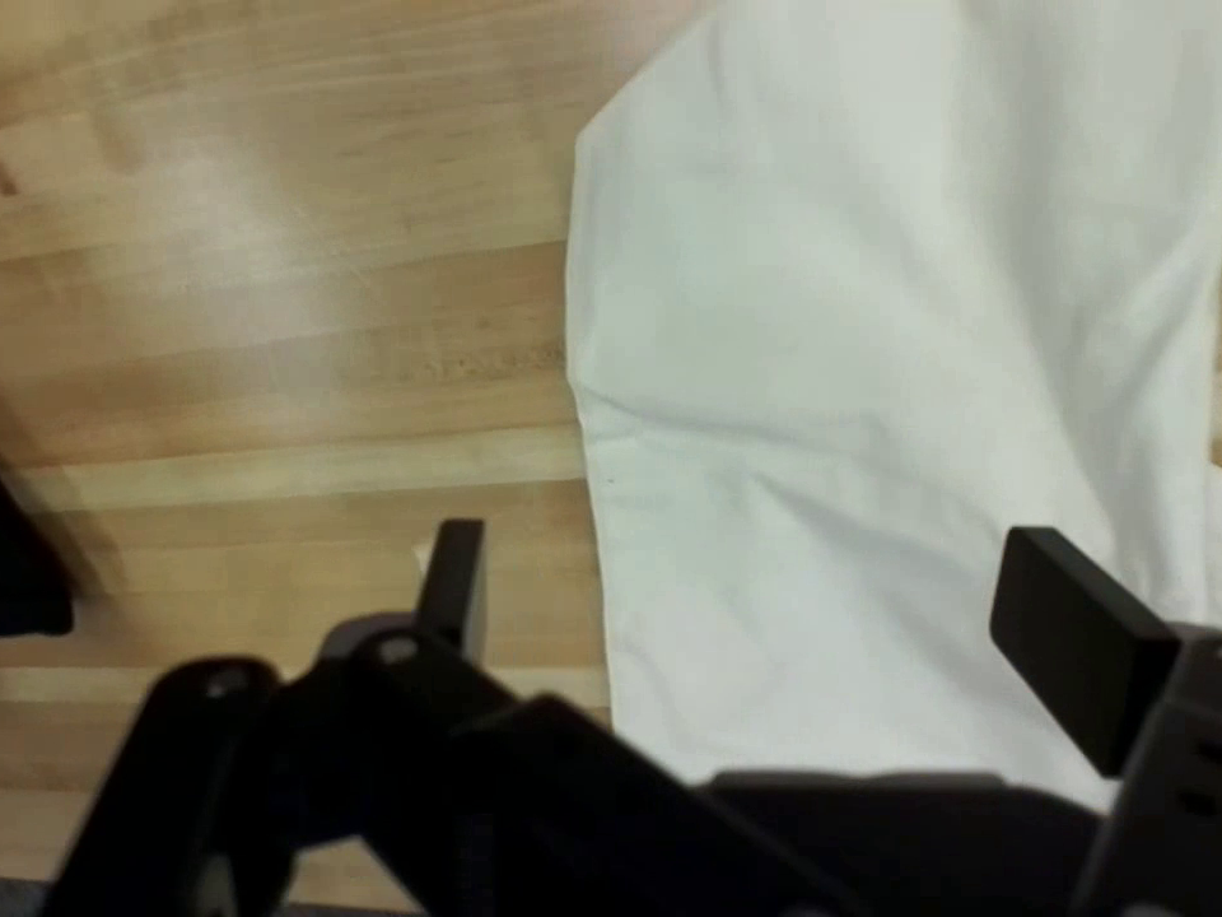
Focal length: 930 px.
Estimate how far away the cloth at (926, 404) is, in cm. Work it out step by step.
Real size ≈ 23.5 cm
Endpoints: (577, 404), (1213, 404)
Size in pixels = 1213 − 577 = 636 px
Depth = focal length × real size / size in pixels = 930 × 23.5 / 636 = 34.4 cm
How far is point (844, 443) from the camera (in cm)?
37.4
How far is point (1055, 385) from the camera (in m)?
0.34
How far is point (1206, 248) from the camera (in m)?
0.31
